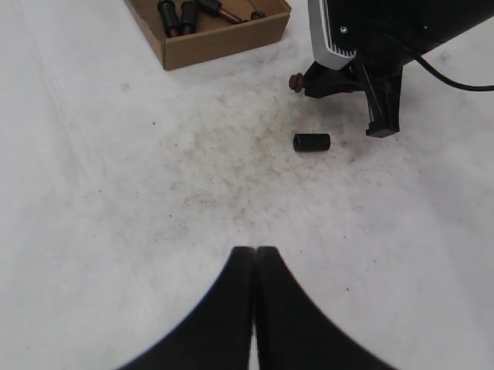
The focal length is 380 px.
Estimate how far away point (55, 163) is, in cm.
33.3
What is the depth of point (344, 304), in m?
0.314
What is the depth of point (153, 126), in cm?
37.1
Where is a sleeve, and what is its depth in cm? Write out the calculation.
Location: (310, 142)
Edges: (292, 142), (329, 142)
Apparent span = 329 − 292 = 37 px
Real span ≈ 3.7 cm
Depth = focal length × real span ÷ apparent span = 380 × 3.7 ÷ 37 = 38.0 cm
